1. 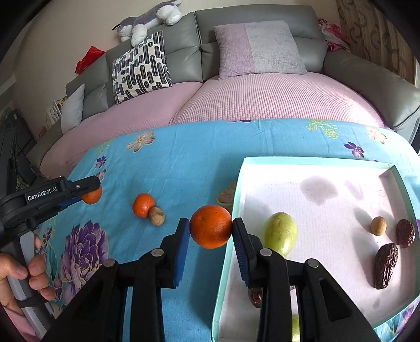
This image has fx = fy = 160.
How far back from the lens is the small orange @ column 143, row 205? 22.1 centimeters
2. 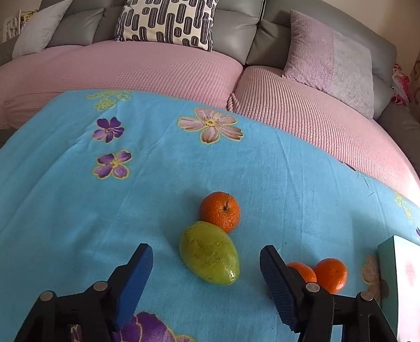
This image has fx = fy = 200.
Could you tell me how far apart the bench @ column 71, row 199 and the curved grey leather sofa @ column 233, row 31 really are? 84.9 centimeters
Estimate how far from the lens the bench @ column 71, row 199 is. 15.2 centimeters
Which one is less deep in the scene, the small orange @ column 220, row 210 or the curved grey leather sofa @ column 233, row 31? the small orange
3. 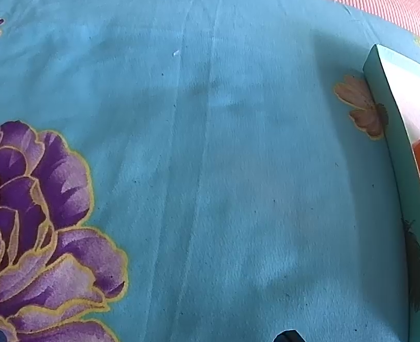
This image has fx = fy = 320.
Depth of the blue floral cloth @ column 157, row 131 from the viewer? 18.1 centimeters
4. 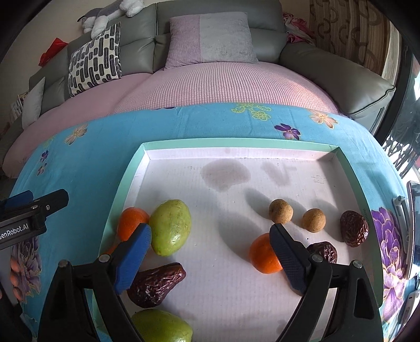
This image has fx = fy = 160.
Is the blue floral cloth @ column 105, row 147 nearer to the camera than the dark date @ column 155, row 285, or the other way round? the dark date
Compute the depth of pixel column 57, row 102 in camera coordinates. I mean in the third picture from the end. 25.4 centimeters
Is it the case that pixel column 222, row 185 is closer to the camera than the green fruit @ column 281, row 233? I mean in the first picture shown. no
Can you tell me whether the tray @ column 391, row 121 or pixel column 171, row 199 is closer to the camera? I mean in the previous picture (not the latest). pixel column 171, row 199
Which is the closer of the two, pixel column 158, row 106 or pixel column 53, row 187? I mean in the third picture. pixel column 53, row 187
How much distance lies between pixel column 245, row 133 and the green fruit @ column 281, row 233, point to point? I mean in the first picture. 22.4 centimeters
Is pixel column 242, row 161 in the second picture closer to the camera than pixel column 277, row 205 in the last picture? no
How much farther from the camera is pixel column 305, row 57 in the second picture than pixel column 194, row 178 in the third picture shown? 39.0 centimeters
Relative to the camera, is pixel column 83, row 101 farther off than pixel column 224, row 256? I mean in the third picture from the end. yes
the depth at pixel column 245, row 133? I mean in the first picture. 30.8 centimeters
